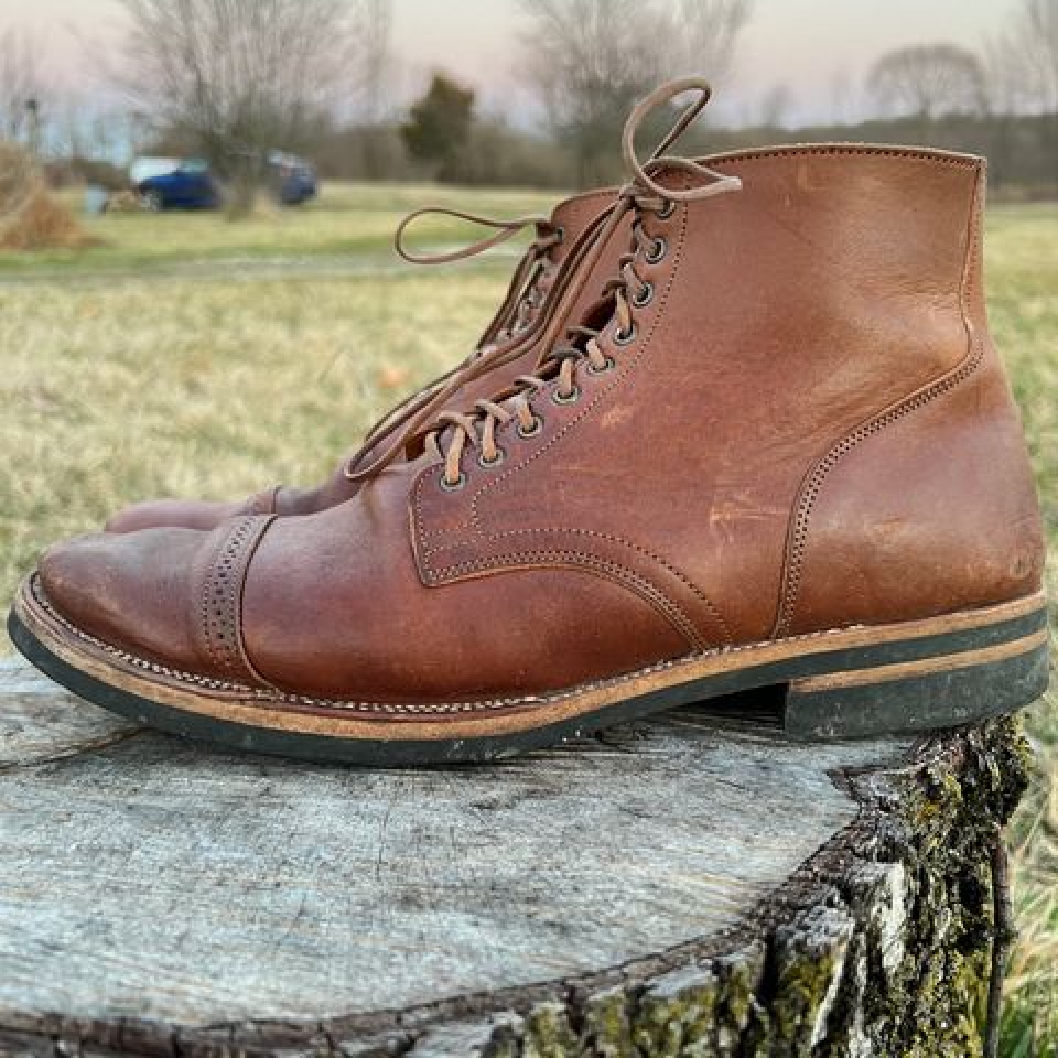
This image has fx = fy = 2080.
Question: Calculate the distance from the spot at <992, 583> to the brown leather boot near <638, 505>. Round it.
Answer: 11 centimetres.

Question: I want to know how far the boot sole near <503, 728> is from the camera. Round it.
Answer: 61 centimetres.

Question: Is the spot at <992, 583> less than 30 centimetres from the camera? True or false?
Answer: False.

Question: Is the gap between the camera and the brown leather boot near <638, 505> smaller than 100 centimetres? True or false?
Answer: True.

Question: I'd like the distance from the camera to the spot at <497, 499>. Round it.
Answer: 61 centimetres.

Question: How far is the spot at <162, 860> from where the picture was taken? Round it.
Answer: 55 centimetres.

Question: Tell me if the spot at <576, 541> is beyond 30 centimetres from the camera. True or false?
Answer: True.

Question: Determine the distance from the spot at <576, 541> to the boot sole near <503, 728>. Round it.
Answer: 6 centimetres.

